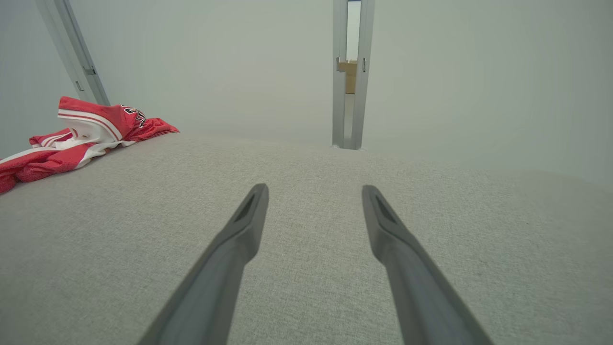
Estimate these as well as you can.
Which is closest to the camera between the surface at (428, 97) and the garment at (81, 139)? the garment at (81, 139)
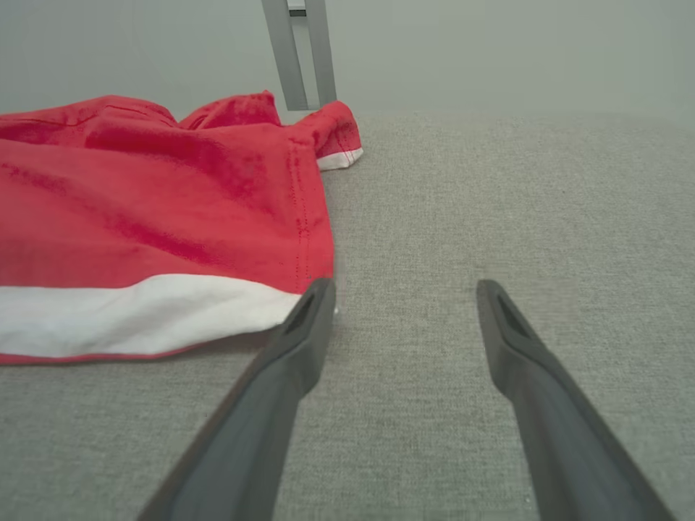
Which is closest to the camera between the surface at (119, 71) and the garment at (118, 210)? the garment at (118, 210)
